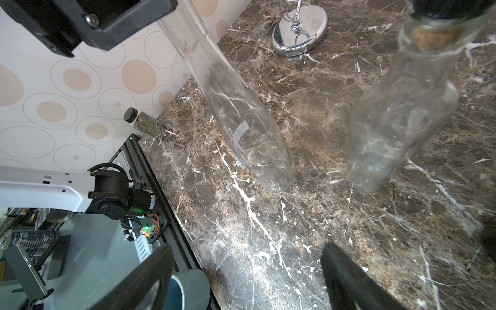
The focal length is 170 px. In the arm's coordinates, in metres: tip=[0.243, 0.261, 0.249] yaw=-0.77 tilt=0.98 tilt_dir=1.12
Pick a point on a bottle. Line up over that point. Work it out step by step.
Bottle: at (405, 107)
Where the gripper would land: (308, 246)
Error right in the image: about 0.102 m
Error up in the image: about 0.083 m
Image right, in the arm's axes = (cos(yaw), sin(yaw)) = (cos(-0.77), sin(-0.77)) = (0.718, -0.696)
Image up, in the arm's axes = (-sin(yaw), cos(yaw)) = (0.696, 0.718)
Move = error right * image right + error up * image up = 0.102 * (0.718, -0.696) + 0.083 * (0.696, 0.718) = (0.131, -0.011) m
New position = tip + move = (0.243, 0.261) + (0.131, -0.011) = (0.374, 0.250) m
Length of the move = sqrt(0.131^2 + (-0.011)^2) = 0.131 m
Lined up already (within 0.02 m)? 0.131 >= 0.02, so no
